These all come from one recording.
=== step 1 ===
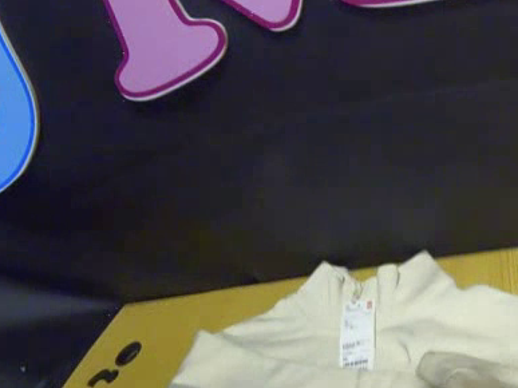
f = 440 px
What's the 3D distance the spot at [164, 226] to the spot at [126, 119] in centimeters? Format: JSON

{"value_cm": 18.7}

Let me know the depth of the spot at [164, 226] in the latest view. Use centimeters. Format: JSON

{"value_cm": 57.7}

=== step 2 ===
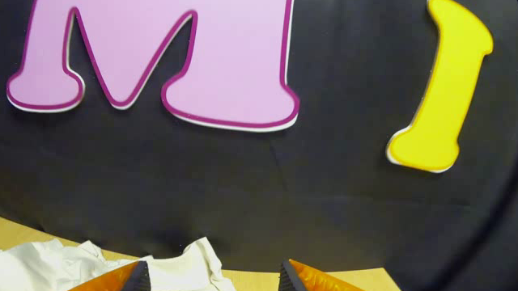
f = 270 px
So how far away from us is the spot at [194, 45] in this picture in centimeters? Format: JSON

{"value_cm": 26.4}

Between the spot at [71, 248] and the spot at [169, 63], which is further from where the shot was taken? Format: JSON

{"value": "spot at [71, 248]"}

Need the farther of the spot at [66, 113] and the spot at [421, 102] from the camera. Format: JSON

{"value": "spot at [421, 102]"}

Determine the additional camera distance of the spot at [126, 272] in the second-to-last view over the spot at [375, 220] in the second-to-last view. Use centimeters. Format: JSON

{"value_cm": 21.2}

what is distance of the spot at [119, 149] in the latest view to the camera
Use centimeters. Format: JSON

{"value_cm": 30.5}

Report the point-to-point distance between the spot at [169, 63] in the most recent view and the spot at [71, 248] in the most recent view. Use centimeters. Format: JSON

{"value_cm": 43.6}

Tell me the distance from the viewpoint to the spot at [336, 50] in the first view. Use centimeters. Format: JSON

{"value_cm": 34.9}

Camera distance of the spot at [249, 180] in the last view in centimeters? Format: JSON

{"value_cm": 35.5}

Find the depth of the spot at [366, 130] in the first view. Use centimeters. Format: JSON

{"value_cm": 39.6}

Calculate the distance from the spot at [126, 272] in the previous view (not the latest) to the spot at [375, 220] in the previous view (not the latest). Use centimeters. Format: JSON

{"value_cm": 42.6}

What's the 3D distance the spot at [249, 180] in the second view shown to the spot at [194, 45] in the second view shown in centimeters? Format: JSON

{"value_cm": 21.0}

